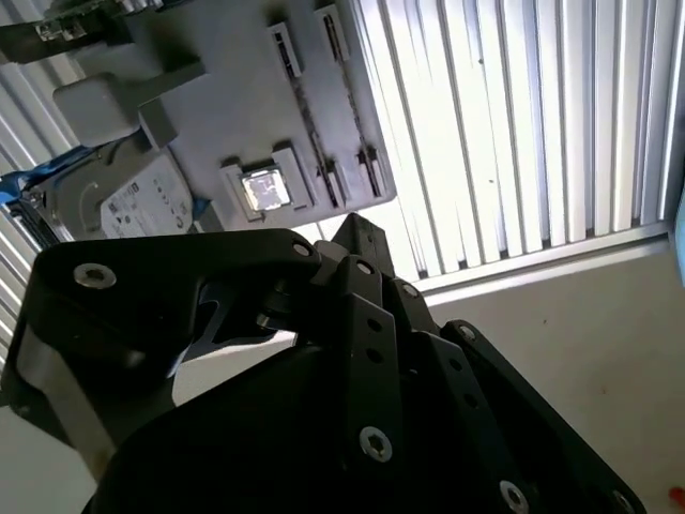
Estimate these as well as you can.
Input: How far back from the lens is the point at (62, 334) in centimeters? Answer in a sentence.
Output: Seen from the camera, the point at (62, 334) lies at a depth of 6.7 centimetres.
Input: How far back from the lens is the point at (174, 180) in centimeters? Answer in a sentence.
Output: Seen from the camera, the point at (174, 180) lies at a depth of 34.3 centimetres.
Input: How far back from the lens is the point at (675, 202) in centimeters? Answer in a sentence.
Output: Seen from the camera, the point at (675, 202) lies at a depth of 37.6 centimetres.
Input: How far back from the lens is the point at (413, 63) in centimeters? Answer in a sentence.
Output: Seen from the camera, the point at (413, 63) lies at a depth of 31.9 centimetres.
Input: How far back from the lens is the point at (452, 198) in centimeters? Answer in a sentence.
Output: Seen from the camera, the point at (452, 198) lies at a depth of 37.8 centimetres.
